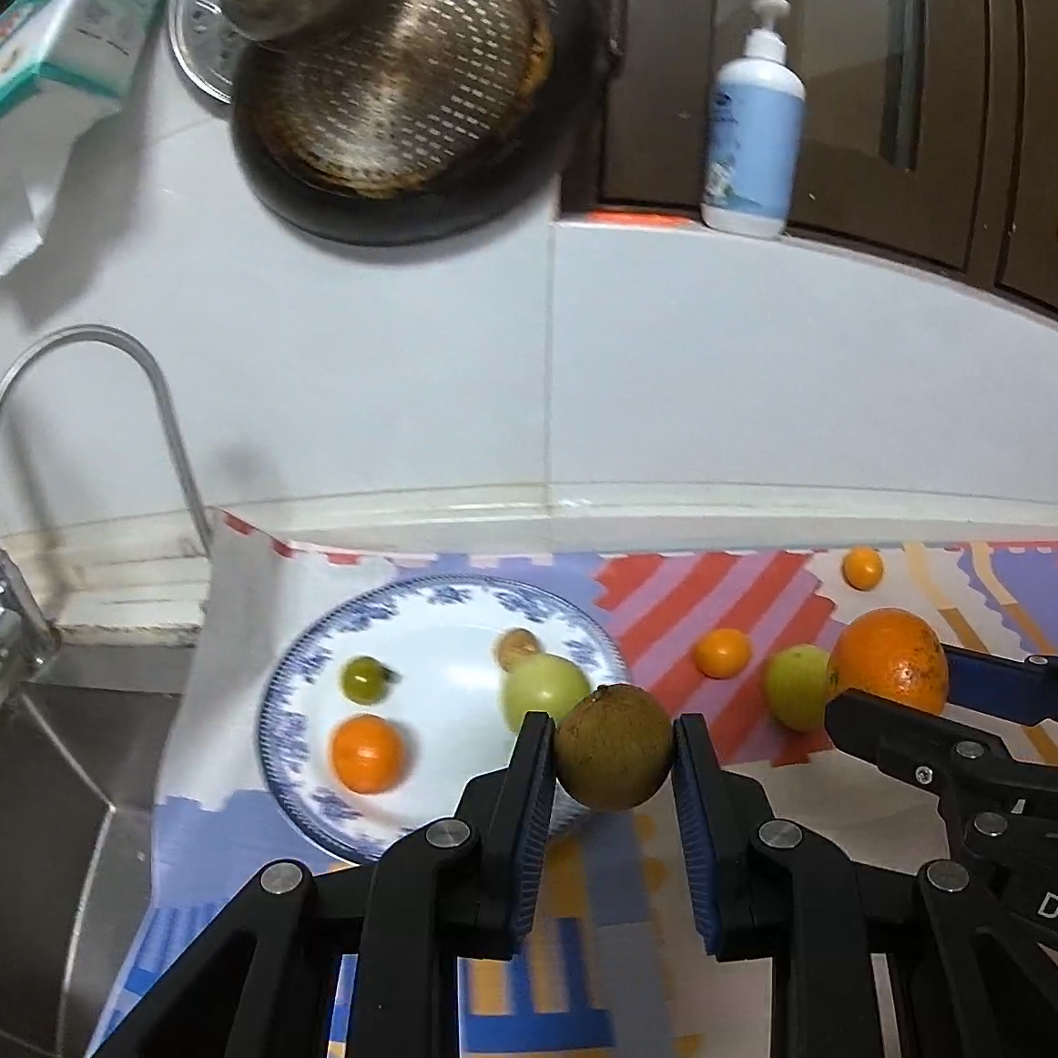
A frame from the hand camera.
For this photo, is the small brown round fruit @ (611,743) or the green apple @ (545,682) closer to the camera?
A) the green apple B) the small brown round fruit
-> B
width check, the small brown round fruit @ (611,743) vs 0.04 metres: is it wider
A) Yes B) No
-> B
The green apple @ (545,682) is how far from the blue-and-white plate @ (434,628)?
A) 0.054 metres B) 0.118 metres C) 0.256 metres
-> B
